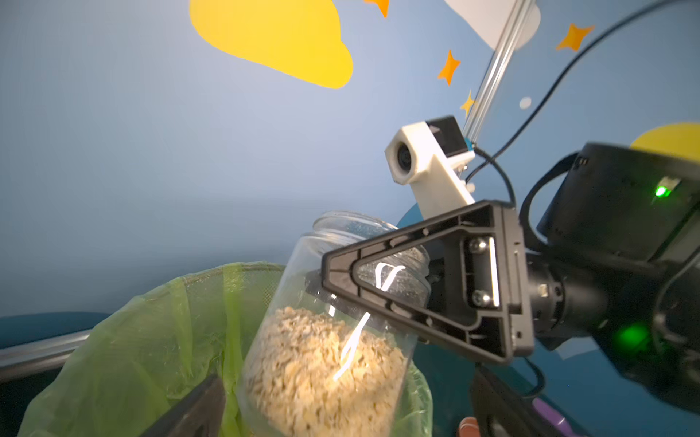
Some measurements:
true distance point 638,81 to point 197,196 (inches) ... 34.7
range to point 197,196 (inches) ... 15.4
direct distance point 93,379–point 615,86 (inches) ... 36.6
estimated depth of point 615,86 (inches) ... 20.9
distance from camera to point 111,369 (inches) ... 7.4
measured depth of point 447,89 (inches) ... 22.7
